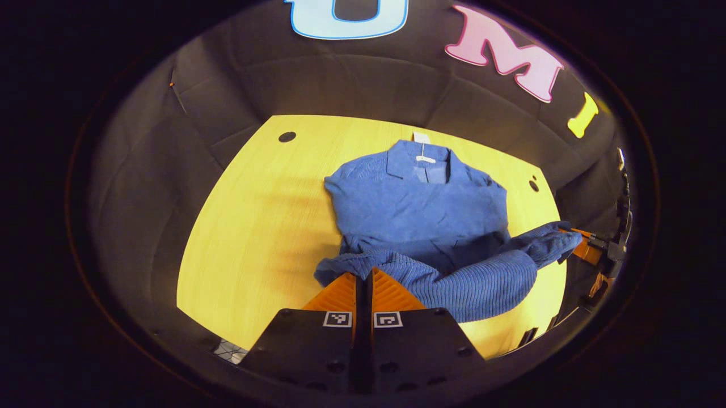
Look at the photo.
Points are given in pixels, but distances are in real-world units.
[request] Please determine how far apart point column 405, row 273 and point column 405, row 101 are.
[reply] About 493 millimeters
[request] i need the depth for point column 427, row 168
[reply] About 445 millimeters
[request] Find out if point column 414, row 253 is farther than 100 millimeters from the camera
True or false?
[reply] True
[request] How long would a straight line from point column 298, row 242 to point column 414, row 253 be?
[reply] About 226 millimeters
[request] Give the 3D distance separating point column 427, row 168 and point column 437, row 263.
[reply] About 277 millimeters
[request] What's nearer the camera in this picture, point column 298, row 242 or point column 405, row 101?
[reply] Point column 298, row 242
[request] Guess how far point column 437, row 263 is from the lens.
[reply] About 306 millimeters
[request] Along the viewing direction, how far away is point column 405, row 273?
[reply] About 152 millimeters
